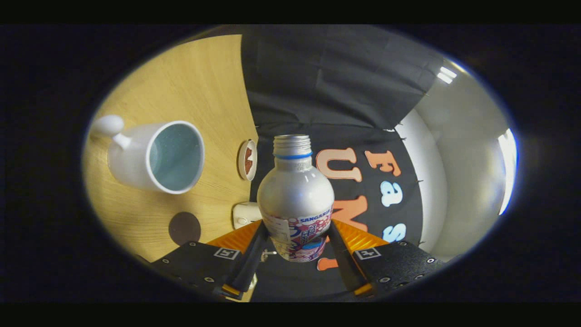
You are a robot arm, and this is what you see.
distant one of the round dark coaster, the bottle - The round dark coaster
width across the bottle - 6.0 cm
